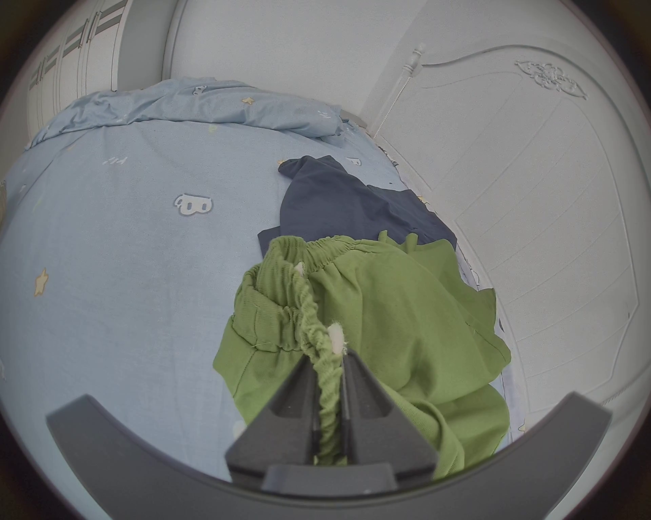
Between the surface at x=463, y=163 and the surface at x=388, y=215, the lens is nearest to the surface at x=388, y=215.
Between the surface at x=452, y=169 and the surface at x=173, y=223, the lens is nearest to the surface at x=173, y=223.
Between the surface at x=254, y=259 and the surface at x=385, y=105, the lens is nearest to the surface at x=254, y=259.
